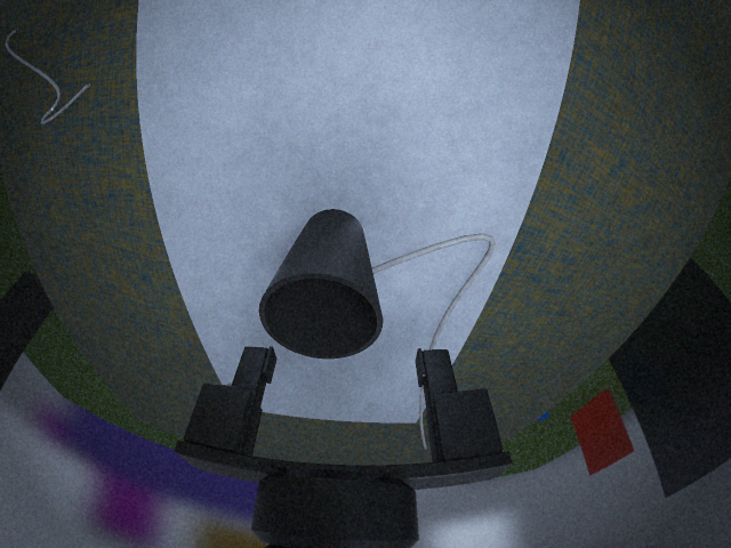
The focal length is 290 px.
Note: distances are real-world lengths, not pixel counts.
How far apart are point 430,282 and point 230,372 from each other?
285 millimetres

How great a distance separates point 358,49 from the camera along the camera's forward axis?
136mm

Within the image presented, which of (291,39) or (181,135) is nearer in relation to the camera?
(291,39)

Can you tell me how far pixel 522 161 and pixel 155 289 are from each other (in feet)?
1.182

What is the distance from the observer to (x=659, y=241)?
0.696 ft

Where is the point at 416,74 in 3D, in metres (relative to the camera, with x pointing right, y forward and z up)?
(0.031, 0.145, 0.121)

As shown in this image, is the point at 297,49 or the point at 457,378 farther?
the point at 457,378

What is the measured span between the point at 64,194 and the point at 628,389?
2280 millimetres

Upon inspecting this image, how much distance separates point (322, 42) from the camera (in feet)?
0.434

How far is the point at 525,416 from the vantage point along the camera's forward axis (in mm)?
462

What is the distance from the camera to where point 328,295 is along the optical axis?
0.662 ft

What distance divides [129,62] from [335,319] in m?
0.249

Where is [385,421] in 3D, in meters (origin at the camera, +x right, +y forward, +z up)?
(0.033, 0.430, -0.241)

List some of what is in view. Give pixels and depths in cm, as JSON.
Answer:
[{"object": "cup", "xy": [321, 303], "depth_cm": 19.6}]

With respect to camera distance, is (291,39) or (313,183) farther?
(313,183)

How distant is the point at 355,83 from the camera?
0.149 meters

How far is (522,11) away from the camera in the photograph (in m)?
0.110

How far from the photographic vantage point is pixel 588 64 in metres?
0.124
